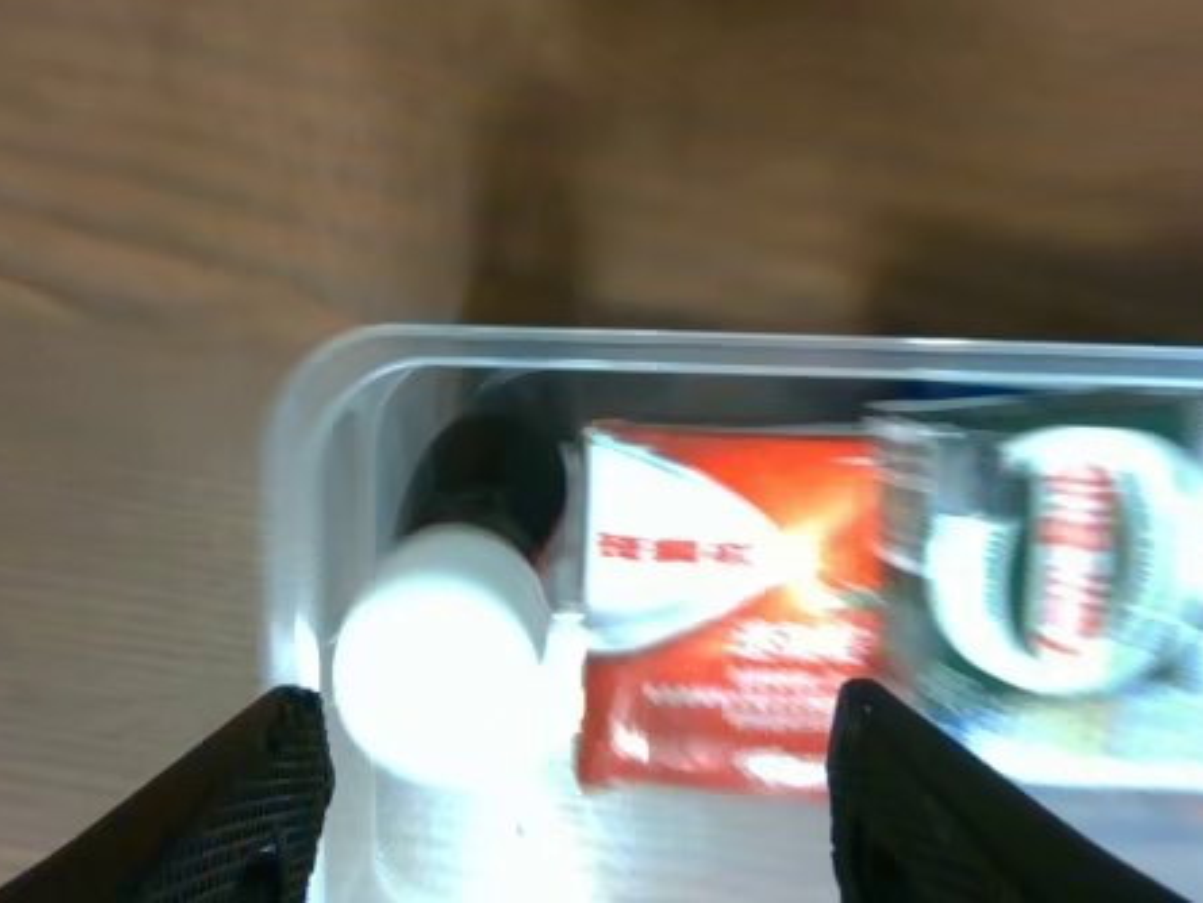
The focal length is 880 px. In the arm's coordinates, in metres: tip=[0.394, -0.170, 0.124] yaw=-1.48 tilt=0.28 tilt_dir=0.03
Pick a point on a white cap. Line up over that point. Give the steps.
White cap: pixel (436, 650)
Going straight down, the gripper lands at: (546, 638)
Gap right in the image ≈ -0.014 m
Gap up in the image ≈ -0.002 m
Image right, in the arm's axes = (cos(yaw), sin(yaw)) = (cos(-1.48), sin(-1.48)) = (0.091, -0.996)
Image up, in the arm's axes = (-sin(yaw), cos(yaw)) = (0.996, 0.091)
Move = gap right × image right + gap up × image up = -0.014 × (0.091, -0.996) + (-0.002) × (0.996, 0.091) = (-0.003, 0.014) m
New position = tip + move = (0.394, -0.170) + (-0.003, 0.014) = (0.391, -0.156) m
Length of the move = √((-0.003)² + 0.014²) = 0.014 m
Lined up before moving (within 0.02 m)? 0.014 < 0.02, so yes
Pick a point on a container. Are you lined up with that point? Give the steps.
Container: pixel (544, 844)
Going straight down, the gripper lands at: (546, 638)
Gap right in the image ≈ 0.001 m
Gap up in the image ≈ -0.117 m
Image right, in the arm's axes = (cos(yaw), sin(yaw)) = (cos(-1.48), sin(-1.48)) = (0.091, -0.996)
Image up, in the arm's axes = (-sin(yaw), cos(yaw)) = (0.996, 0.091)
Move = gap right × image right + gap up × image up = 0.001 × (0.091, -0.996) + (-0.117) × (0.996, 0.091) = (-0.116, -0.012) m
New position = tip + move = (0.394, -0.170) + (-0.116, -0.012) = (0.278, -0.182) m
Length of the move = √((-0.116)² + (-0.012)²) = 0.117 m
Lined up (within 0.02 m)? 0.117 ≥ 0.02, so no
